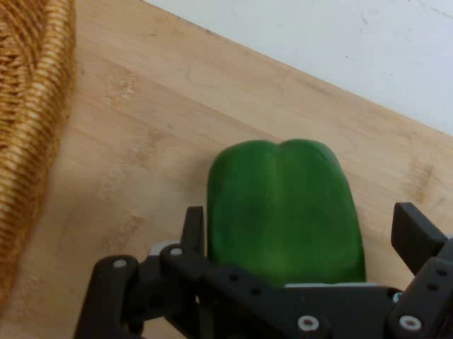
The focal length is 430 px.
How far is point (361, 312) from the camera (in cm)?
10.7
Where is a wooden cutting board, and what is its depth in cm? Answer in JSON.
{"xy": [141, 142], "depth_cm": 23.5}
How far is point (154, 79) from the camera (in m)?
0.247
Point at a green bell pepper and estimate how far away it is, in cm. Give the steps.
Pixel: (283, 211)
Opposite edges: (207, 215), (356, 210)
Apparent span = sqrt((356 - 207)^2 + (215 - 210)^2) = 149 px
True span ≈ 6.1 cm
Distance = focal length * true span / apparent span = 430 * 6.1 / 149 = 17.6 cm
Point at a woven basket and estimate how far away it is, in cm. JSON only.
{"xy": [32, 127], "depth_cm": 15.6}
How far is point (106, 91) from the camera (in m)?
0.244
